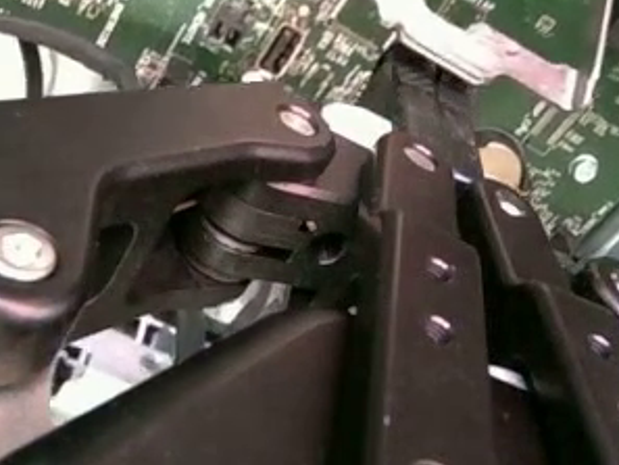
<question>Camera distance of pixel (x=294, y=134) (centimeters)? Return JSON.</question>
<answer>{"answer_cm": 11.1}</answer>
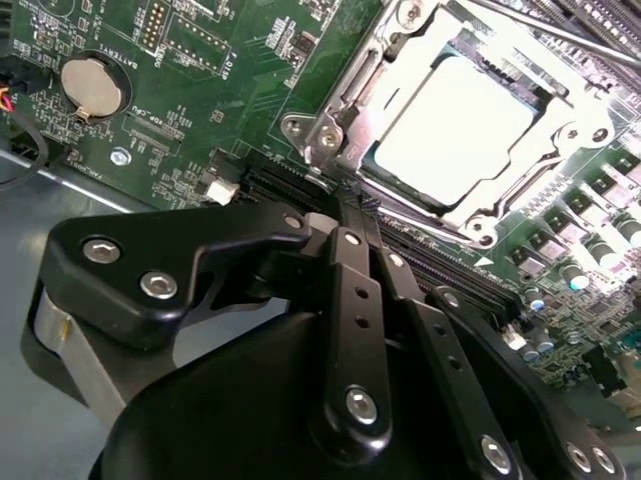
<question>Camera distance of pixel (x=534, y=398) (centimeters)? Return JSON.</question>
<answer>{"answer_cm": 8.8}</answer>
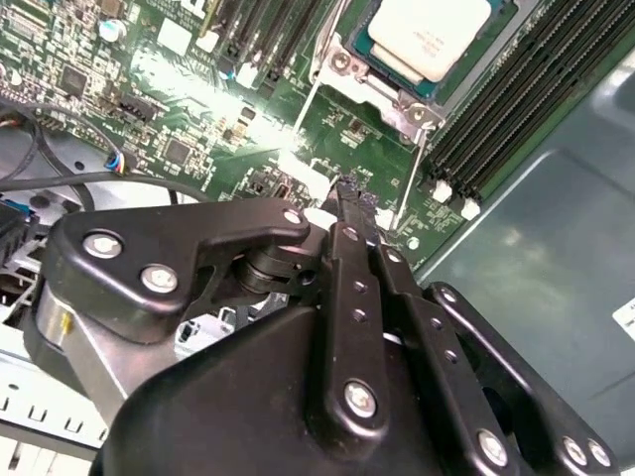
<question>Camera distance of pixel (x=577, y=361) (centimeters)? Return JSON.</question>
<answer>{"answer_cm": 14.1}</answer>
